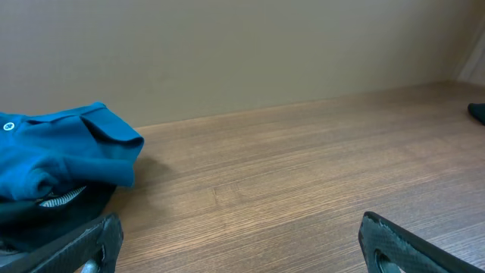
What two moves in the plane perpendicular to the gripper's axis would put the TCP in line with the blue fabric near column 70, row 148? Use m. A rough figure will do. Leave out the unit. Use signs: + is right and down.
[-0.20, 0.06]
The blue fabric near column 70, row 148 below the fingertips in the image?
no
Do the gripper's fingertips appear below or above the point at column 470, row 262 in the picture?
above
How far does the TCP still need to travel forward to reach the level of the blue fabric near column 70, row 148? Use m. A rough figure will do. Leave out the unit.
0.17
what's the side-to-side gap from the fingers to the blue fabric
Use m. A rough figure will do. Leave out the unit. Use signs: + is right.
-0.20
